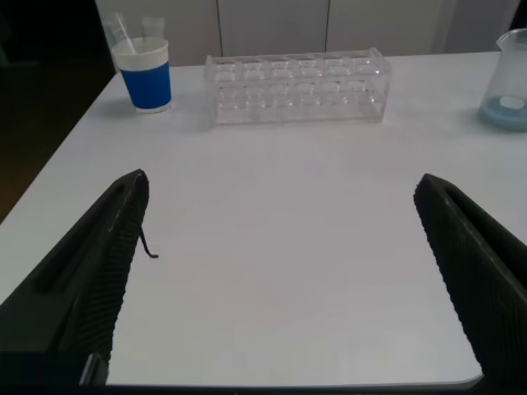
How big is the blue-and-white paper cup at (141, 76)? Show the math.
Physical span: about 10.3 cm
Edges: (139, 39), (144, 112)
Apparent span = sqrt((144 - 139)^2 + (112 - 39)^2) = 73 px
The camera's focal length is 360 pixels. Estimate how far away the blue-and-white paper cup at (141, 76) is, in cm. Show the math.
Distance = focal length * physical span / apparent span = 360 * 10.3 / 73 = 50.8 cm
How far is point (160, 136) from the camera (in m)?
0.48
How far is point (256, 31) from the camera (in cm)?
130.2
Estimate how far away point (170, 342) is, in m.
0.26
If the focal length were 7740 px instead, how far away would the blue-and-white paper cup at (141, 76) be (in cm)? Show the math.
Distance = focal length * physical span / apparent span = 7740 * 10.3 / 73 = 1092.1 cm
